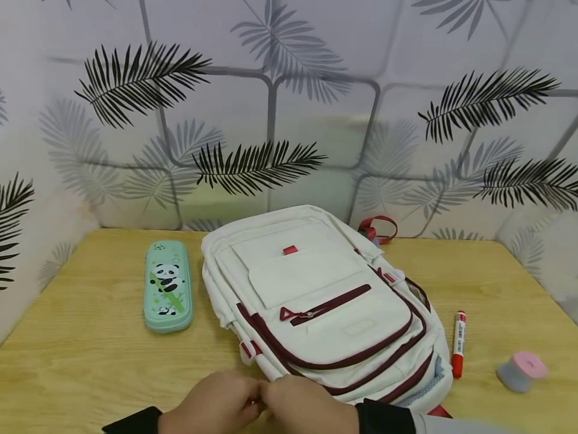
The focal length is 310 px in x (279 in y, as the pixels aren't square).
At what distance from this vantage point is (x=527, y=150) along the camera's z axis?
2.034ft

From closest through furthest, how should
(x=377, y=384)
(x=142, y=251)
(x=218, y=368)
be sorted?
(x=377, y=384) → (x=218, y=368) → (x=142, y=251)

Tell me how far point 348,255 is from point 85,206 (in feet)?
1.883

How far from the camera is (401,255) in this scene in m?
0.745

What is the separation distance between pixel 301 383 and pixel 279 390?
2.5 cm

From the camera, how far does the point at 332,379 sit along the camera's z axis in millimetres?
405

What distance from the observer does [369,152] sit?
0.629 meters

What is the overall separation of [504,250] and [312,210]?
49.7 cm

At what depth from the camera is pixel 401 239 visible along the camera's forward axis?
2.561ft

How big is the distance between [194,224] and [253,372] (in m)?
0.425

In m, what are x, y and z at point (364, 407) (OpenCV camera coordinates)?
(0.076, 0.212, 0.311)

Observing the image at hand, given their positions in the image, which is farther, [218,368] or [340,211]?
[340,211]

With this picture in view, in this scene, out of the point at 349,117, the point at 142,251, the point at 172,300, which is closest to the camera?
the point at 172,300

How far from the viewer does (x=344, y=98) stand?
1.834ft

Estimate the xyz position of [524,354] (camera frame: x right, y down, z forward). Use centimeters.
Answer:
(35.9, 23.3, 46.6)

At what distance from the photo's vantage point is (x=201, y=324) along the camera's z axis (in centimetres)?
53.7

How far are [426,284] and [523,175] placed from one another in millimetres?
333

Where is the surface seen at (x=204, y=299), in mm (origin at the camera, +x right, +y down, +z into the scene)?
(-157, 170, 583)

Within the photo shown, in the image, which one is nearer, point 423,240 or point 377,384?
point 377,384

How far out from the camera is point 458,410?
17.41 inches

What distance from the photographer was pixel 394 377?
0.408 m

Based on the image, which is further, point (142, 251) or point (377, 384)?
point (142, 251)

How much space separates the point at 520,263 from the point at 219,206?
0.724 metres
